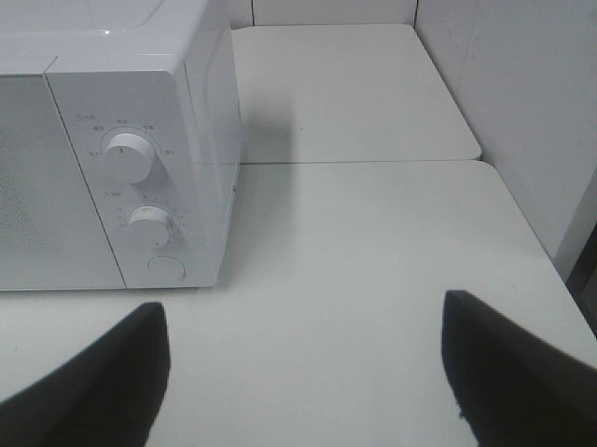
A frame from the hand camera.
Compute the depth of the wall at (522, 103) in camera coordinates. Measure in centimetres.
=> It's 56.3 centimetres away.
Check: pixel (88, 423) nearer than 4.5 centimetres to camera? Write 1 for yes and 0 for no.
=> 0
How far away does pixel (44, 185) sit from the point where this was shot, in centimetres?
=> 38.8 centimetres.
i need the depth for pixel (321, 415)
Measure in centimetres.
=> 37.8 centimetres.
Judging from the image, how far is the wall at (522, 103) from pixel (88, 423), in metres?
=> Approximately 0.594 metres.
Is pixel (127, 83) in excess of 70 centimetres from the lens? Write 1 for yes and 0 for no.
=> 0
